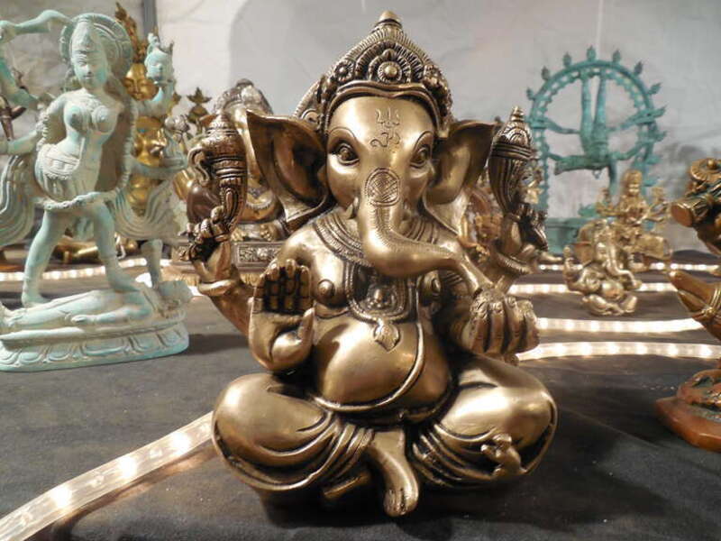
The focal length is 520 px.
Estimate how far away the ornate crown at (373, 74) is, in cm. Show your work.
Endpoints: (297, 107), (452, 107)
Physical size ≈ 7.1 cm
Apparent size = 452 - 297 = 155 px
Depth = focal length × physical size / apparent size = 520 × 7.1 / 155 = 23.8 cm
